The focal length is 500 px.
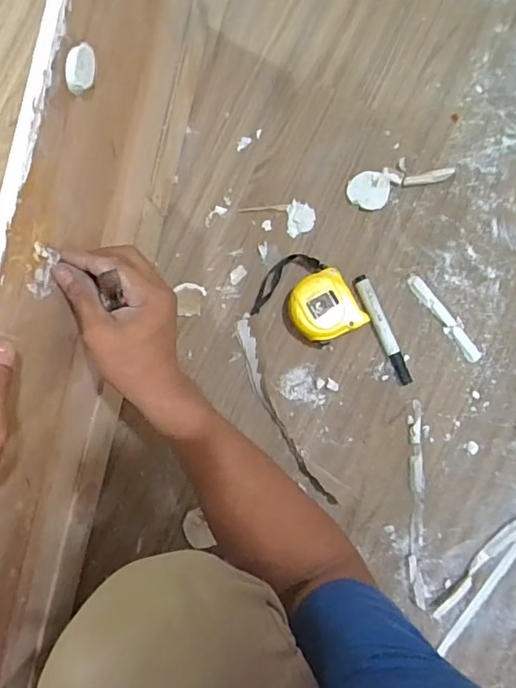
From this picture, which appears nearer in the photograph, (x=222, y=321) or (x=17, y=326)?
(x=17, y=326)

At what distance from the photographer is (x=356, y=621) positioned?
32.6cm

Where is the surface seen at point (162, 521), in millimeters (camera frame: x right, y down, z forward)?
(-112, 209, 580)

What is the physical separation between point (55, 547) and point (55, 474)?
0.085 meters

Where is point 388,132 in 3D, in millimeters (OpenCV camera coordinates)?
(159, -255, 622)

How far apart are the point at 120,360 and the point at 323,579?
23.9 centimetres

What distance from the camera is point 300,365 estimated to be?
23.63 inches

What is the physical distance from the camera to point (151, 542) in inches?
22.70

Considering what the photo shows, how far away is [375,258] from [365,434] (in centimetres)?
21.2

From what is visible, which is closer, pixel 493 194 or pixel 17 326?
pixel 17 326

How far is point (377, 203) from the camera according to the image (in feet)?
2.001

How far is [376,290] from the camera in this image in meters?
0.614

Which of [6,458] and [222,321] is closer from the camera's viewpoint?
[6,458]

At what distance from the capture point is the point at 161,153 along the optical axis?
0.559 metres

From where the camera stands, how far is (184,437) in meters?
0.402

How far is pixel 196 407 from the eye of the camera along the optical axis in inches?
15.92

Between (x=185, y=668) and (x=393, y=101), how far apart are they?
627 millimetres

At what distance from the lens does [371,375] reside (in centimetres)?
60.2

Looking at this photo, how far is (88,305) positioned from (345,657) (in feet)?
1.003

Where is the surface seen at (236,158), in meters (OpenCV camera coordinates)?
(-0.026, -0.222, 0.617)

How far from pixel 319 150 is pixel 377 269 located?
160mm
